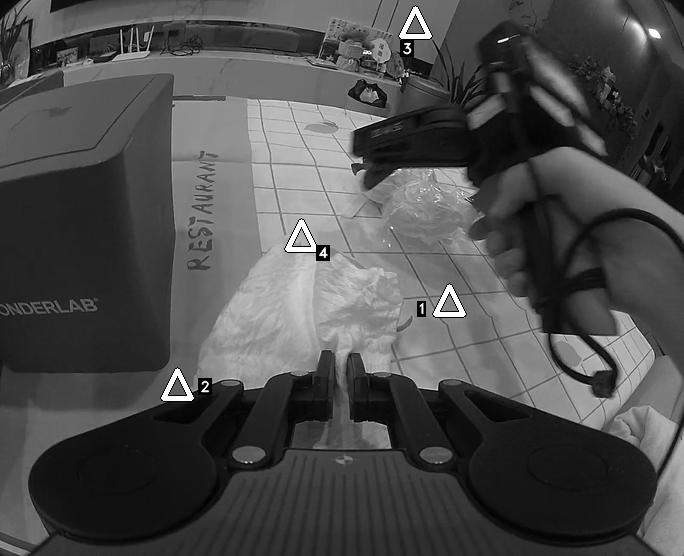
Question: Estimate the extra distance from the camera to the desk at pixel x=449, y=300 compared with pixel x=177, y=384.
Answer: 0.095 m

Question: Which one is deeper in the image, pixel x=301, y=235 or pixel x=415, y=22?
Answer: Pixel x=415, y=22

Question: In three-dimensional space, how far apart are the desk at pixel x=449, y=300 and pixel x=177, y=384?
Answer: 0.191 m

